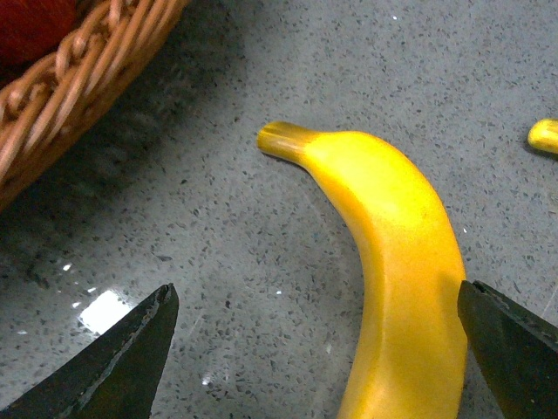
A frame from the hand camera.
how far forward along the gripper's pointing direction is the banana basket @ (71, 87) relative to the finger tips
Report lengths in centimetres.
~3.1 centimetres.
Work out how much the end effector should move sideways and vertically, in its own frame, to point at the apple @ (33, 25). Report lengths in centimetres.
Left by 10.9 centimetres, up by 6.6 centimetres.
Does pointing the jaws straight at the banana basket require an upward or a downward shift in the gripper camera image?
Up.
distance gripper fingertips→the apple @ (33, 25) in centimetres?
~15.3 centimetres.
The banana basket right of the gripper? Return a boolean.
False
